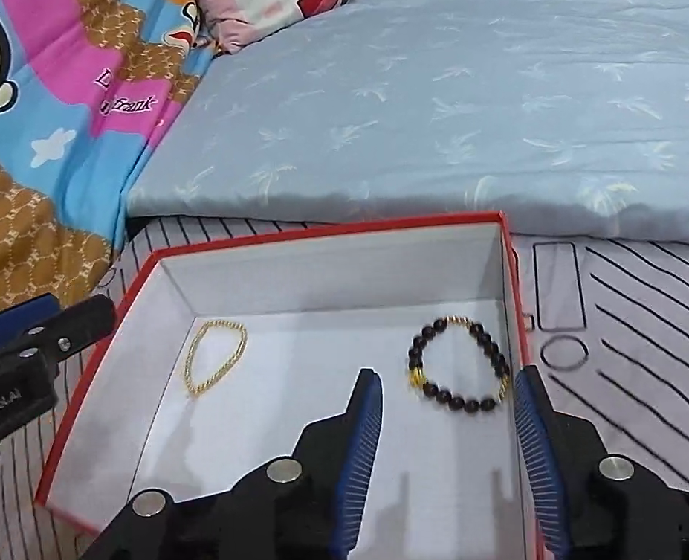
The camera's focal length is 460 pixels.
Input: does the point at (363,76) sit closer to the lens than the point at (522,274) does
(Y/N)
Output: N
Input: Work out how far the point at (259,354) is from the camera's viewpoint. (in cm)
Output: 29.2
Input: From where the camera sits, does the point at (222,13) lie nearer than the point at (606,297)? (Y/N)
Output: N
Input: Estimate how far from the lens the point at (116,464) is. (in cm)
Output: 23.6
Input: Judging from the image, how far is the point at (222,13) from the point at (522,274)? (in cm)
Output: 78.3
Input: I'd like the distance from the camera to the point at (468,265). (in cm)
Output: 25.6
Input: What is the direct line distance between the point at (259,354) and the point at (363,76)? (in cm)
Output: 36.6
